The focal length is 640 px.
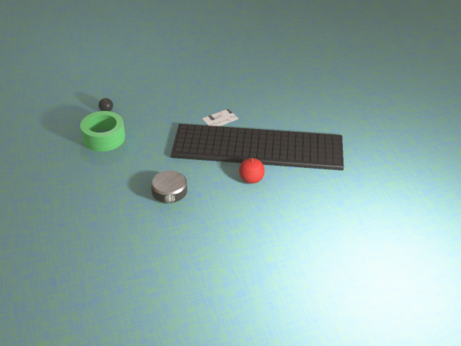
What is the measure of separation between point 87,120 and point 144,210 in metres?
0.331

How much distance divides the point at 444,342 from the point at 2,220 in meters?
0.981

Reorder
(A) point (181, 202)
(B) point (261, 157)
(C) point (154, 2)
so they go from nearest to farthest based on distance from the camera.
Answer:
(A) point (181, 202)
(B) point (261, 157)
(C) point (154, 2)

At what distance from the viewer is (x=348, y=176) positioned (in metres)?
1.581

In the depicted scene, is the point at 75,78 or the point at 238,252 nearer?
the point at 238,252

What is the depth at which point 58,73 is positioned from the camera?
1.908 m

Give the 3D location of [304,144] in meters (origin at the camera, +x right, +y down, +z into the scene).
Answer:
(0.190, -0.073, 1.646)

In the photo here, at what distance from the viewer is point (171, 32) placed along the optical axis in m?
2.098

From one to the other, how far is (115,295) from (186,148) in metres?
0.469

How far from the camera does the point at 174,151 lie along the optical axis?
162.3 centimetres

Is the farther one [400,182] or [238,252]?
[400,182]

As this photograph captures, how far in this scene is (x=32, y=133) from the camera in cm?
169.4

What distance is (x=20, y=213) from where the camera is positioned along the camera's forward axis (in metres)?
1.475

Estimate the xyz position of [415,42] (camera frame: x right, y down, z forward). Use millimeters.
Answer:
(597, -422, 2072)

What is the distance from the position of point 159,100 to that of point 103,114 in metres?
0.195

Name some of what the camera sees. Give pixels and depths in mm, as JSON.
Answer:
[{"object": "keyboard", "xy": [258, 146], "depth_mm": 1638}, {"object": "can", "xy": [168, 187], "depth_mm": 1494}]

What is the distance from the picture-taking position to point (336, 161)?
1599 mm

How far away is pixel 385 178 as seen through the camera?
157.8 centimetres
